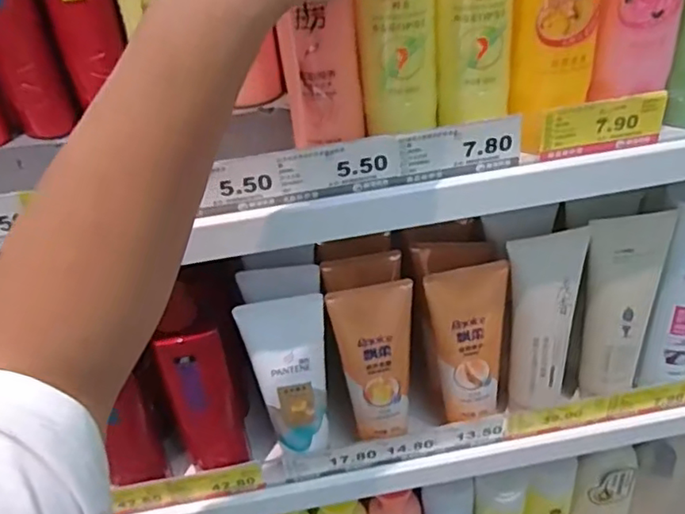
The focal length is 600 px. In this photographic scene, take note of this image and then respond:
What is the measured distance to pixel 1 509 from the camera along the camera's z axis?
9.21 inches

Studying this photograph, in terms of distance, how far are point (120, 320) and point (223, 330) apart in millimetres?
248

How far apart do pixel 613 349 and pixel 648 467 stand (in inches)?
9.43

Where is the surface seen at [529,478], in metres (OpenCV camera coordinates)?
(0.205, 0.244, 0.662)

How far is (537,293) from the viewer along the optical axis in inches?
20.75

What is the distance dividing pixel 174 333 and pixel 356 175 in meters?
0.206

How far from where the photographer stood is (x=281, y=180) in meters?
0.420

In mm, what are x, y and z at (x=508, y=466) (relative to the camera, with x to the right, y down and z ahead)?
(178, 224, 645)

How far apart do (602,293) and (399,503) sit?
329 millimetres

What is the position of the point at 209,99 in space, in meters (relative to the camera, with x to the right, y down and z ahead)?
(-0.063, -0.075, 0.285)

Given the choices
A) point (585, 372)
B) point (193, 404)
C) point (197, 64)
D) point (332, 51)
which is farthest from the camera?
point (585, 372)

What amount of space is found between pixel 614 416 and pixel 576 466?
95mm

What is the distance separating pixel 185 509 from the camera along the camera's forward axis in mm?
583

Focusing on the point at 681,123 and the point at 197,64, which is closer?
the point at 197,64

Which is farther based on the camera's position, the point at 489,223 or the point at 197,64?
the point at 489,223

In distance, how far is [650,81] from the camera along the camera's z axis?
1.397ft

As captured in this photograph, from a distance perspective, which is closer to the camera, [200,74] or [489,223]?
[200,74]

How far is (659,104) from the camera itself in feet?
1.402

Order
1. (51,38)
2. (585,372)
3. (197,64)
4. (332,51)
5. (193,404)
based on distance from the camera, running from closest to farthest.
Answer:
(197,64), (332,51), (51,38), (193,404), (585,372)

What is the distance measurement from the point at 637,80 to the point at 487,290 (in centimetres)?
20.5

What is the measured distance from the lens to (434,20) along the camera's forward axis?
15.69 inches

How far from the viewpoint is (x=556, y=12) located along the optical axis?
1.288 ft

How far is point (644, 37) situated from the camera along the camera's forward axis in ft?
1.337
